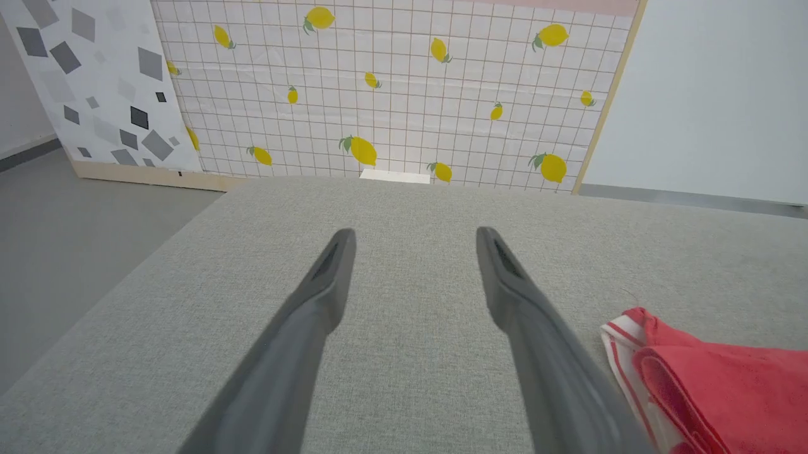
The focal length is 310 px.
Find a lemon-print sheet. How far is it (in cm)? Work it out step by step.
Pixel: (450, 90)
Endpoints: (178, 96), (606, 96)
Size in pixels = 606 - 178 = 428 px
Real size ≈ 126.9 cm
Distance = focal length × real size / size in pixels = 310 × 126.9 / 428 = 91.9 cm
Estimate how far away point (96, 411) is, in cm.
19.2
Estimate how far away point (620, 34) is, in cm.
74.6
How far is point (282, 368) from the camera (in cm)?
6.3
